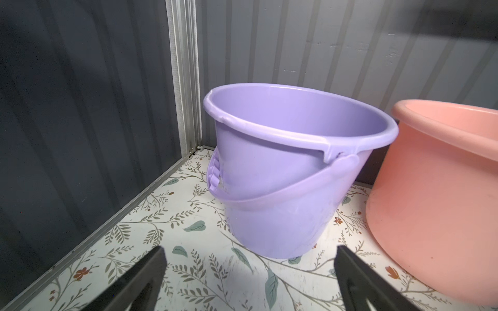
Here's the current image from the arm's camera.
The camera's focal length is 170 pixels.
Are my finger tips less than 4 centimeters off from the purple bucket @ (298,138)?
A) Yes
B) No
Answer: B) No
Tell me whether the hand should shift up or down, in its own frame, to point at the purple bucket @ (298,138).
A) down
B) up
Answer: B) up
